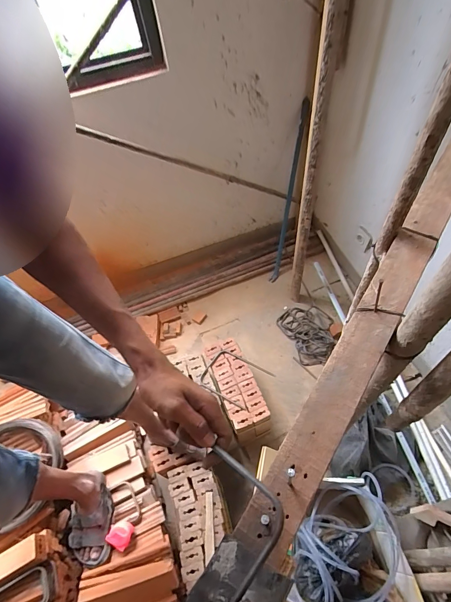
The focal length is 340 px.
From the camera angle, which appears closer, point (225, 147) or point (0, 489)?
point (0, 489)

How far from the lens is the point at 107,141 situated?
118.1 cm

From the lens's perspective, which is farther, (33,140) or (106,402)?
(106,402)

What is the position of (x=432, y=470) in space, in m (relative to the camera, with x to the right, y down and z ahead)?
(0.747, 0.612, 1.090)

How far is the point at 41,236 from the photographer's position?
39.4 centimetres

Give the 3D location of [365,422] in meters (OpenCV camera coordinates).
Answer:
(0.455, 0.397, 1.019)

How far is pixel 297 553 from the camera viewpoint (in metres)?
0.910

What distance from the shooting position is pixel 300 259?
142.6 cm

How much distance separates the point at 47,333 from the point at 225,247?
128.8 centimetres

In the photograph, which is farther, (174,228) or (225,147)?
(174,228)

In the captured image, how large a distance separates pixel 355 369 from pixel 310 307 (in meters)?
1.165

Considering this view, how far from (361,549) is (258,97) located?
4.859 feet

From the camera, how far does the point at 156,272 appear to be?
1.749m

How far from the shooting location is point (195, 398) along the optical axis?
14.17 inches

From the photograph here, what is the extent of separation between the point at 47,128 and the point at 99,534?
1.061m

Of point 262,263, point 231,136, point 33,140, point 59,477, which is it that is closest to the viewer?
point 33,140

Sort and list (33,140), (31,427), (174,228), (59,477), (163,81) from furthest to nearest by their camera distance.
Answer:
(174,228) → (163,81) → (31,427) → (59,477) → (33,140)

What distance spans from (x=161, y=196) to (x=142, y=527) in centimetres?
115.5

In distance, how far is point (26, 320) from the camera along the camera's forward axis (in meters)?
0.550

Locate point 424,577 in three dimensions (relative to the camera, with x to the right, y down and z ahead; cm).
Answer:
(52.9, 73.4, 77.1)

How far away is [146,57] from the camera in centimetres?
112.0

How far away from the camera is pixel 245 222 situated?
1.733 metres

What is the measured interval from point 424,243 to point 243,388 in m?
0.804
